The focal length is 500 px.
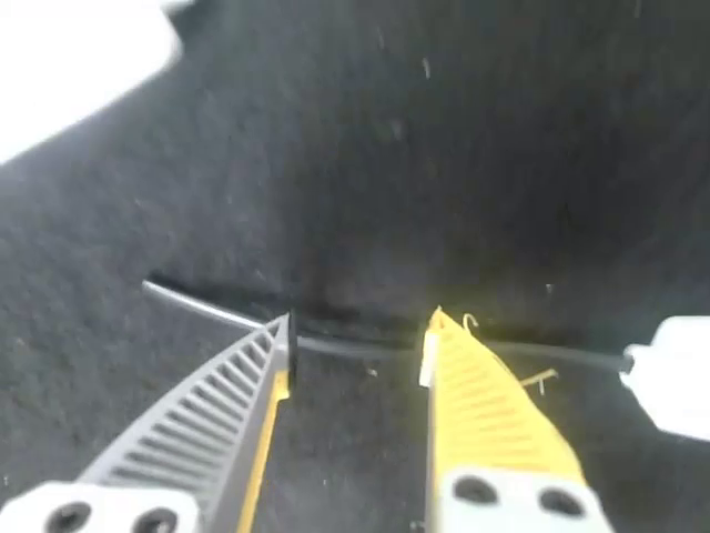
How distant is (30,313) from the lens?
12.8 cm

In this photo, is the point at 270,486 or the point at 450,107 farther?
the point at 270,486

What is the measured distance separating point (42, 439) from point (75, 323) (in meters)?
0.04

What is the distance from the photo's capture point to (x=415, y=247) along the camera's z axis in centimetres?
12.4

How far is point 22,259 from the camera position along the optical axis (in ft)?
0.40

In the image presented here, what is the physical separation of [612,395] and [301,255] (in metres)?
0.10

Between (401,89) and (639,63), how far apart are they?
5.0cm

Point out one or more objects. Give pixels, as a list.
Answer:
- socket cord [355, 348]

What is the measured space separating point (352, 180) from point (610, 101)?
58mm

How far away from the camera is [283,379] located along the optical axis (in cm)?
10.9

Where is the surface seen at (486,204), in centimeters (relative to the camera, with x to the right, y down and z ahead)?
(3.4, -1.2, 11.9)

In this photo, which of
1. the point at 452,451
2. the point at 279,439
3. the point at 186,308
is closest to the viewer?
the point at 452,451

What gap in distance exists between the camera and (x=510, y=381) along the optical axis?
0.326ft

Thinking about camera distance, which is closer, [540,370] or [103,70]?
[103,70]

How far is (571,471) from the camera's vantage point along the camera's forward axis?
0.258ft

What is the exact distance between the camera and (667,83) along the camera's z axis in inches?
4.25

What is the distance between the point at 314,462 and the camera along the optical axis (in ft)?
0.51

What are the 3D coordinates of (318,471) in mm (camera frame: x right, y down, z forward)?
(-7, 67, 159)
